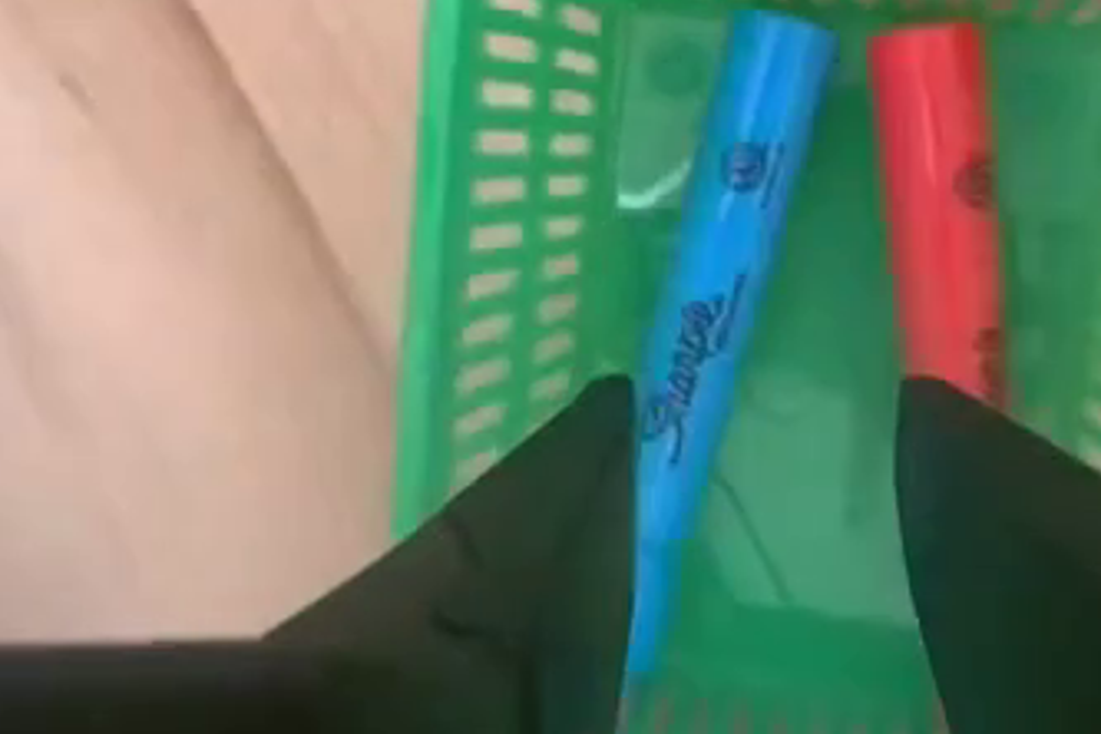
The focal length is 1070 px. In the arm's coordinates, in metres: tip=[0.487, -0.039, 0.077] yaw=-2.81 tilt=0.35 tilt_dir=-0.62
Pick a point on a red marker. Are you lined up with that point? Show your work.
Red marker: pixel (937, 203)
Spot straight below the gripper: (827, 310)
Error right in the picture: about 0.018 m
Error up in the picture: about 0.019 m
Picture right, in the arm's axes = (cos(yaw), sin(yaw)) = (cos(-2.81), sin(-2.81)) = (-0.946, -0.326)
Picture up, in the arm's axes = (-sin(yaw), cos(yaw)) = (0.326, -0.946)
Move = error right * picture right + error up * picture up = 0.018 * (-0.946, -0.326) + 0.019 * (0.326, -0.946) = (-0.011, -0.024) m
Goal = tip + move = (0.487, -0.039) + (-0.011, -0.024) = (0.476, -0.063) m
Distance to move = sqrt((-0.011)^2 + (-0.024)^2) = 0.026 m
Lined up (within 0.02 m)? 0.026 >= 0.02, so no
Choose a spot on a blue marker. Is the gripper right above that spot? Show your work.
Blue marker: pixel (712, 285)
Spot straight below the gripper: (827, 310)
Error right in the picture: about -0.018 m
Error up in the picture: about 0.005 m
Picture right, in the arm's axes = (cos(yaw), sin(yaw)) = (cos(-2.81), sin(-2.81)) = (-0.946, -0.326)
Picture up, in the arm's axes = (-sin(yaw), cos(yaw)) = (0.326, -0.946)
Move = error right * picture right + error up * picture up = -0.018 * (-0.946, -0.326) + 0.005 * (0.326, -0.946) = (0.019, 0.001) m
Goal = tip + move = (0.487, -0.039) + (0.019, 0.001) = (0.506, -0.038) m
Distance to move = sqrt(0.019^2 + 0.001^2) = 0.019 m
Lined up (within 0.02 m)? 0.019 < 0.02, so yes
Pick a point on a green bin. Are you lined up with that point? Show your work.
Green bin: pixel (520, 173)
Spot straight below the gripper: (827, 310)
Error right in the picture: about -0.045 m
Error up in the picture: about 0.024 m
Picture right, in the arm's axes = (cos(yaw), sin(yaw)) = (cos(-2.81), sin(-2.81)) = (-0.946, -0.326)
Picture up, in the arm's axes = (-sin(yaw), cos(yaw)) = (0.326, -0.946)
Move = error right * picture right + error up * picture up = -0.045 * (-0.946, -0.326) + 0.024 * (0.326, -0.946) = (0.050, -0.008) m
Goal = tip + move = (0.487, -0.039) + (0.050, -0.008) = (0.537, -0.047) m
Distance to move = sqrt(0.050^2 + (-0.008)^2) = 0.051 m
Lined up (within 0.02 m)? 0.051 >= 0.02, so no
